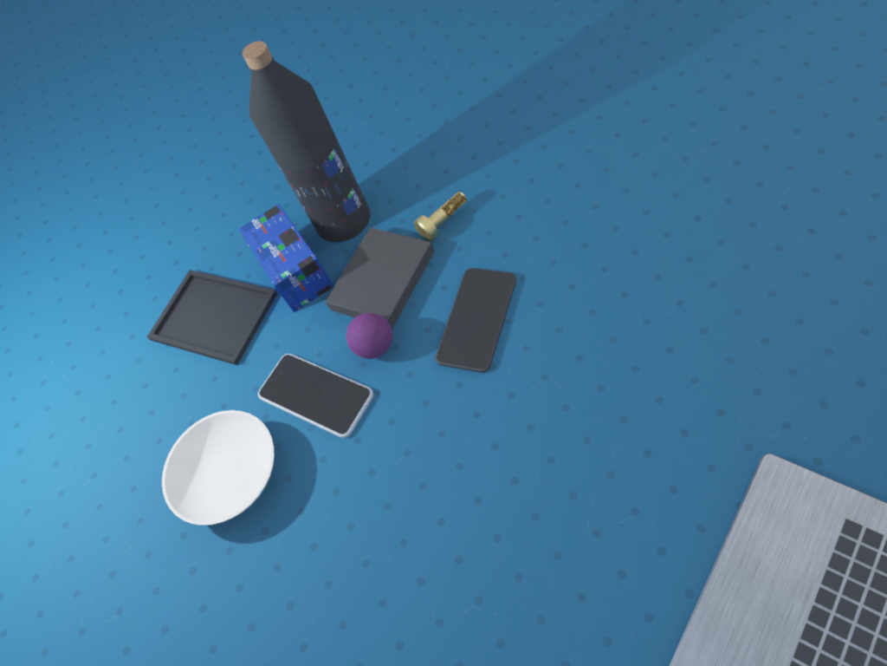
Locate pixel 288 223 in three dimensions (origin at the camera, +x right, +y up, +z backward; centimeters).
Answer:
(-22.2, 15.7, -102.2)

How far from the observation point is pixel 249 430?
0.920 metres

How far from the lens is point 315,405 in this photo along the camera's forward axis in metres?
0.929

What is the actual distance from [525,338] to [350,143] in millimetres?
488

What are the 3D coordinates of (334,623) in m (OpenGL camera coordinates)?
(-0.120, -0.320, -0.789)

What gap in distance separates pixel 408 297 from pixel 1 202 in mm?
845

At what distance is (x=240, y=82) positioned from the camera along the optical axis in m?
1.334

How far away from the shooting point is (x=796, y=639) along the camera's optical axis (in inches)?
26.59

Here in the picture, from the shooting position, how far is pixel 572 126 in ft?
3.586

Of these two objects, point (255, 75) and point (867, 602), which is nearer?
point (867, 602)

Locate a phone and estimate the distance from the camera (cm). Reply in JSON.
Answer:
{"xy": [476, 320], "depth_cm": 94.1}

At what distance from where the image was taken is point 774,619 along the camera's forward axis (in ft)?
2.256

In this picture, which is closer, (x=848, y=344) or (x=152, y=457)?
(x=848, y=344)

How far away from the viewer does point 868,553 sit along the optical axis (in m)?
0.698

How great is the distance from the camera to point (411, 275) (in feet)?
3.229

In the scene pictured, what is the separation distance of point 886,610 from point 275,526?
0.649 metres

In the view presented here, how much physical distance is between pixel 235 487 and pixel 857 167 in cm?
90.8

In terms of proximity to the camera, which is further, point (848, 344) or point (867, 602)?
point (848, 344)

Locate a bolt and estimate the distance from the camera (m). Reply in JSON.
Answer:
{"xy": [438, 217], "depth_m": 1.022}
